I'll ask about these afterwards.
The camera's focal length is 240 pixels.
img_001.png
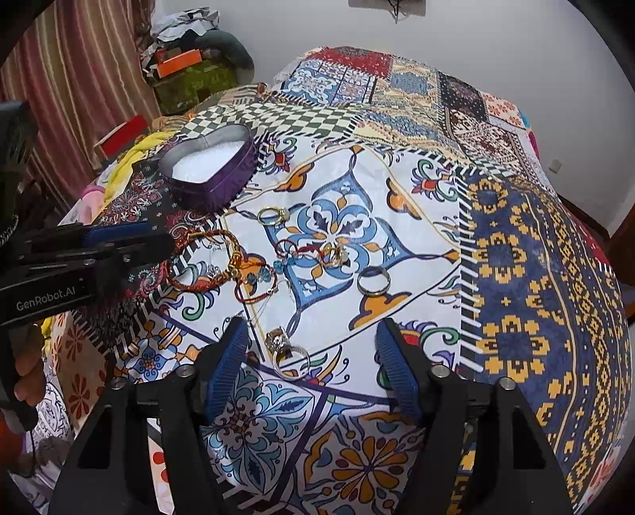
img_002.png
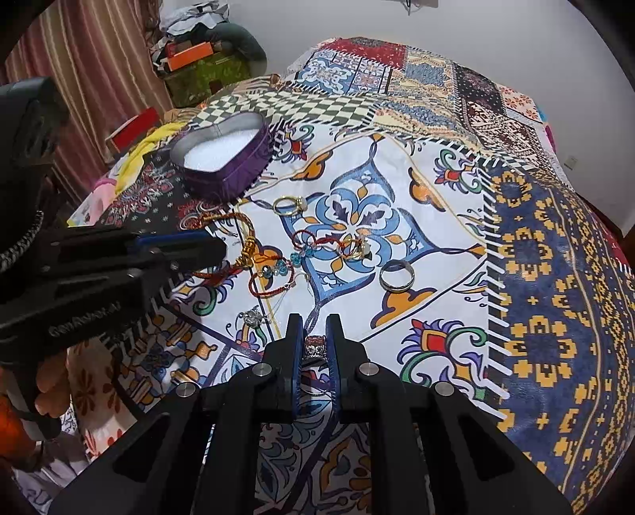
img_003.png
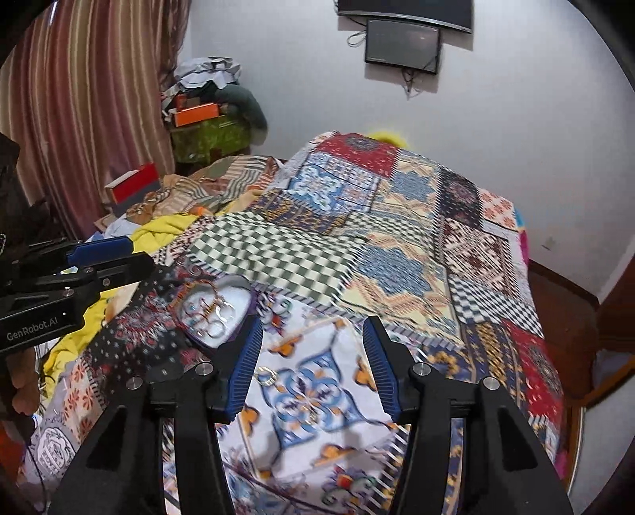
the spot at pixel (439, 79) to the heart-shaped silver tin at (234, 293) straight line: 141.1 cm.
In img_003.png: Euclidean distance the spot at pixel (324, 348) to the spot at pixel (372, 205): 42.9 cm.
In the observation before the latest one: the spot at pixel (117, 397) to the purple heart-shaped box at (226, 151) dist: 21.8 cm.
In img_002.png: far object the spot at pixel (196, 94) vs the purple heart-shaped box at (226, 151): The spot at pixel (196, 94).
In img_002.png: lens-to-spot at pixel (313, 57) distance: 47.7 cm.
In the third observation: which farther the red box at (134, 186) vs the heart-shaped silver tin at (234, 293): The red box.
